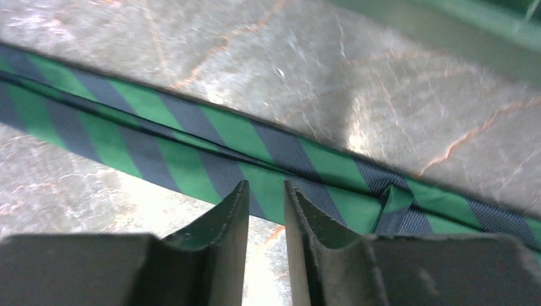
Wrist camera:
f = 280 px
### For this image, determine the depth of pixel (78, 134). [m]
Roughly 0.188 m.

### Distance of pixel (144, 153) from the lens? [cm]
Roughly 18.3 cm.

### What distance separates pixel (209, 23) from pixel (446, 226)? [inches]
Roughly 7.2 in.

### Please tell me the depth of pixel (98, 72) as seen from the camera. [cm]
Roughly 18.6 cm.

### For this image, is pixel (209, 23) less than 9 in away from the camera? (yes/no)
Yes.

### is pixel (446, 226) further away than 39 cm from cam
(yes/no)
No.

